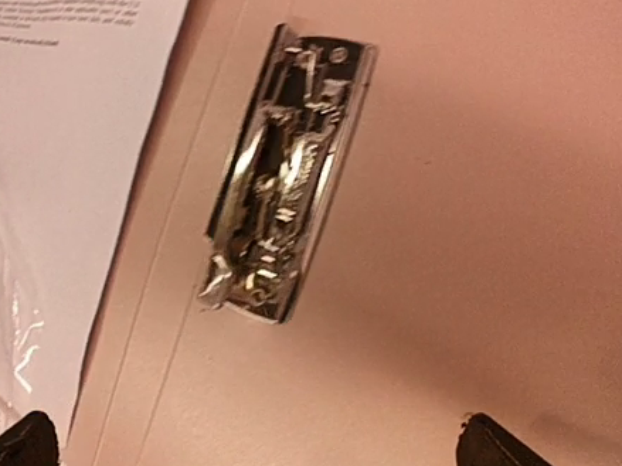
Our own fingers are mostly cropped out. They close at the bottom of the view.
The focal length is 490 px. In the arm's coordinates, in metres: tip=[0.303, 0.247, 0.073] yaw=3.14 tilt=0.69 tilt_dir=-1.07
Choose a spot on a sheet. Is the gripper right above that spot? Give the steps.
Sheet: pixel (46, 74)
Where the gripper would land: (329, 387)
Error right in the picture ~ -0.136 m
Error up in the picture ~ 0.133 m
Picture right, in the arm's axes = (cos(yaw), sin(yaw)) = (cos(3.14), sin(3.14)) = (-1.000, 0.002)
Picture up, in the arm's axes = (-sin(yaw), cos(yaw)) = (-0.002, -1.000)
Move = error right * picture right + error up * picture up = -0.136 * (-1.000, 0.002) + 0.133 * (-0.002, -1.000) = (0.136, -0.133) m
Target = tip + move = (0.303, 0.247) + (0.136, -0.133) = (0.439, 0.114) m
Length of the move = sqrt(0.136**2 + (-0.133)**2) = 0.190 m
Lined up (within 0.02 m)? 0.190 >= 0.02, so no
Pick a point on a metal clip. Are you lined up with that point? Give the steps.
Metal clip: pixel (285, 165)
Where the gripper would land: (329, 387)
Error right in the picture ~ -0.013 m
Error up in the picture ~ 0.073 m
Picture right, in the arm's axes = (cos(yaw), sin(yaw)) = (cos(3.14), sin(3.14)) = (-1.000, 0.002)
Picture up, in the arm's axes = (-sin(yaw), cos(yaw)) = (-0.002, -1.000)
Move = error right * picture right + error up * picture up = -0.013 * (-1.000, 0.002) + 0.073 * (-0.002, -1.000) = (0.013, -0.073) m
Target = tip + move = (0.303, 0.247) + (0.013, -0.073) = (0.316, 0.174) m
Length of the move = sqrt(0.013**2 + (-0.073)**2) = 0.074 m
Lined up (within 0.02 m)? 0.074 >= 0.02, so no
